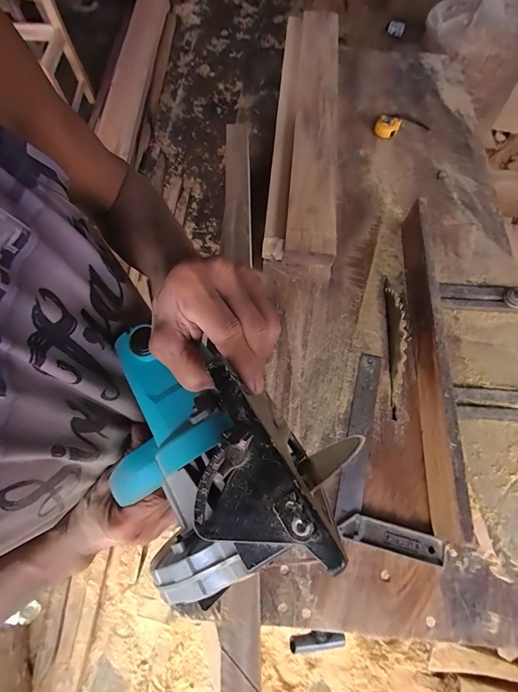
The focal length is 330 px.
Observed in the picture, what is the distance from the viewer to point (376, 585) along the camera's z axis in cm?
55.3

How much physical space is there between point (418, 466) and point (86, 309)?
24.44 inches

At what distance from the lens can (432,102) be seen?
0.978 m

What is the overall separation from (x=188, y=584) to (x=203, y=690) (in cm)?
141.7

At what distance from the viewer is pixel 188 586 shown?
195 millimetres

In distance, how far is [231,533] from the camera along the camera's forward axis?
16.8cm

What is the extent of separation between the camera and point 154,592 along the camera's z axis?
122.3 centimetres

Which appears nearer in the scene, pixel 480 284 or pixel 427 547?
pixel 427 547

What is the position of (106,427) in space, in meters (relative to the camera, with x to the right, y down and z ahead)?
(-0.139, 0.074, 0.299)

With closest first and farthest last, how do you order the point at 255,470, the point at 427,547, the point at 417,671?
the point at 255,470 < the point at 427,547 < the point at 417,671

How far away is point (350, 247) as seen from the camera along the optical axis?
0.808 metres

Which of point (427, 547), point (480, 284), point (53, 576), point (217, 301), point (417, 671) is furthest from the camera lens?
point (417, 671)

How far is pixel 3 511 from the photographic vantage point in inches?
8.43

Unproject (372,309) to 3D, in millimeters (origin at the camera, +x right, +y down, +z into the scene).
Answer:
(258, -83, 743)

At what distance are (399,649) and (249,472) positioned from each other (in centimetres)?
148.6

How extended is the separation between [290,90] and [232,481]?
43.39 inches

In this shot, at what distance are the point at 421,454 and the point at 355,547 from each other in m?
0.211

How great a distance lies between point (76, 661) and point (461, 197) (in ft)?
6.310

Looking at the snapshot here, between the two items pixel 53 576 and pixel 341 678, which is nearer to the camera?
pixel 53 576

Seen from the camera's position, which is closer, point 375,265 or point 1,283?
point 1,283

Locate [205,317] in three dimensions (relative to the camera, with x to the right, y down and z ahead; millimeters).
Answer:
(-33, -18, 202)

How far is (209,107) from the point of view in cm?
222.4

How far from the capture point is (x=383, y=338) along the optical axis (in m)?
0.709
